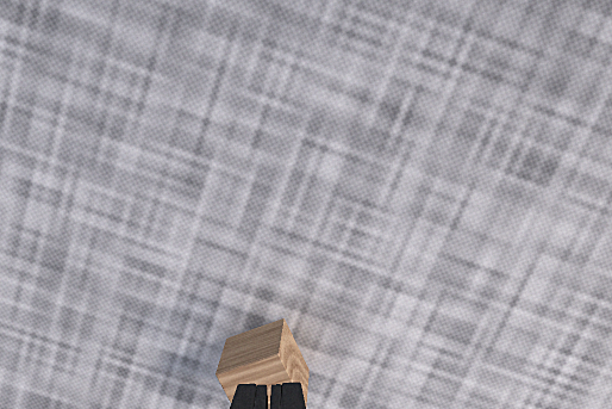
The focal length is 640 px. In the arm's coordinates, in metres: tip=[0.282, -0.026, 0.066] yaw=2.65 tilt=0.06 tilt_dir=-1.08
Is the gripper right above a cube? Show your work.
Cube: pixel (262, 359)
Where the gripper would land: (305, 188)
Offset right in the picture: about -0.019 m
Offset up in the picture: about -0.064 m
Picture right, in the arm's axes = (cos(yaw), sin(yaw)) = (cos(2.65), sin(2.65)) = (-0.882, 0.472)
Picture up, in the arm's axes = (-sin(yaw), cos(yaw)) = (-0.472, -0.882)
Move = offset right * picture right + offset up * picture up = -0.019 * (-0.882, 0.472) + (-0.064) * (-0.472, -0.882) = (0.047, 0.047) m
Goal = tip + move = (0.282, -0.026) + (0.047, 0.047) = (0.329, 0.021) m
Distance to move = sqrt(0.047^2 + 0.047^2) = 0.066 m
Lined up (within 0.02 m)? 0.066 >= 0.02, so no
